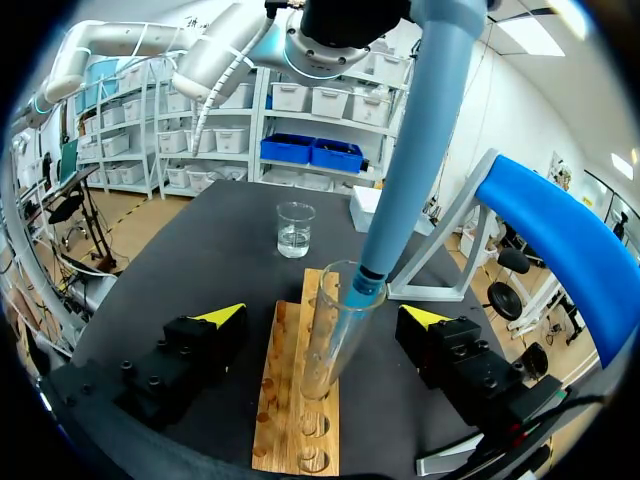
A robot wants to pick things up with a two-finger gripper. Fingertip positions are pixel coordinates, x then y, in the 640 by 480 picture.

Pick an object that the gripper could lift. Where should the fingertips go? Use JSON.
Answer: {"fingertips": [[270, 223], [318, 227]]}

